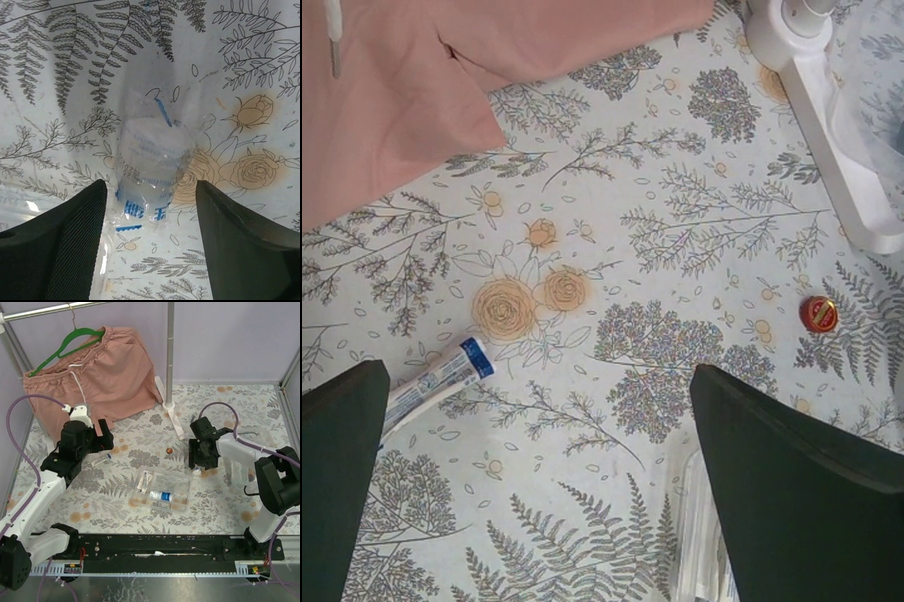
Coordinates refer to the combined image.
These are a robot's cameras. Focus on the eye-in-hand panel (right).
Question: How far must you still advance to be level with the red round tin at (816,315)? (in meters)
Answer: about 0.155 meters

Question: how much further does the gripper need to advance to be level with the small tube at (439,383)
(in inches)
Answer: about 3.2 inches

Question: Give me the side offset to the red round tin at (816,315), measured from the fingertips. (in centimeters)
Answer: right: 18.8 centimeters

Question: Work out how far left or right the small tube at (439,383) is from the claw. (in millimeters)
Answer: left: 60 millimeters

